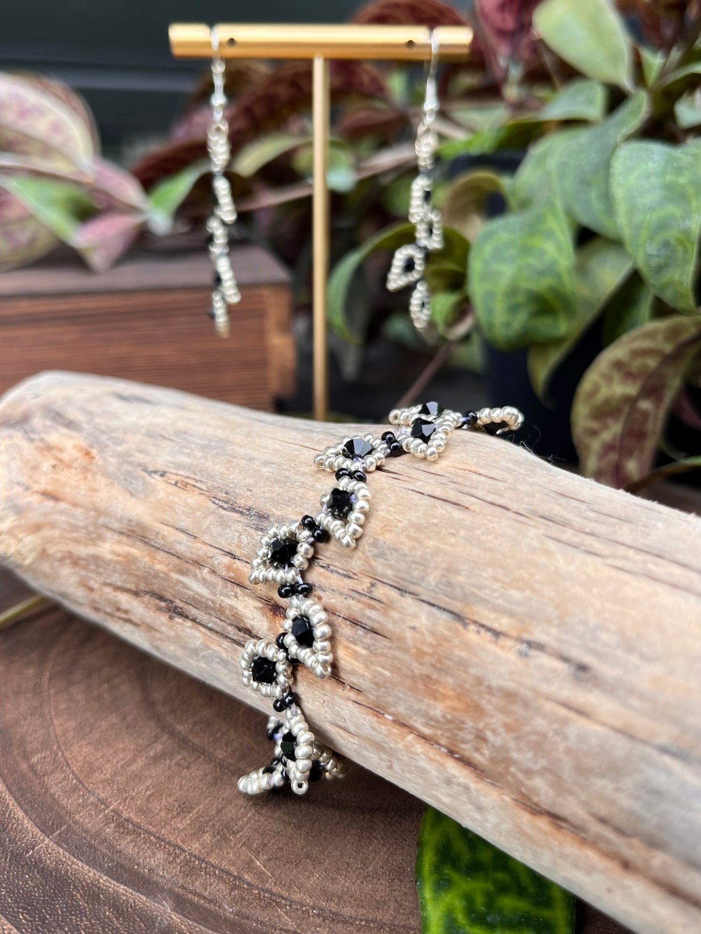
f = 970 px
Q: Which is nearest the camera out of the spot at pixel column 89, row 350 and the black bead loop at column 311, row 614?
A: the black bead loop at column 311, row 614
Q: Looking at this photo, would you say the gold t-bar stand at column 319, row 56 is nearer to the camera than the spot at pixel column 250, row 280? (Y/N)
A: Y
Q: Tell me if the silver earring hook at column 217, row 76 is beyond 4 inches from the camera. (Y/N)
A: Y
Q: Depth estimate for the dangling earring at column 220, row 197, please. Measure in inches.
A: 9.2 inches
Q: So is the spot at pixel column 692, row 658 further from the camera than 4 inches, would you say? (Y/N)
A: Y
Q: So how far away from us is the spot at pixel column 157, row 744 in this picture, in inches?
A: 7.3 inches
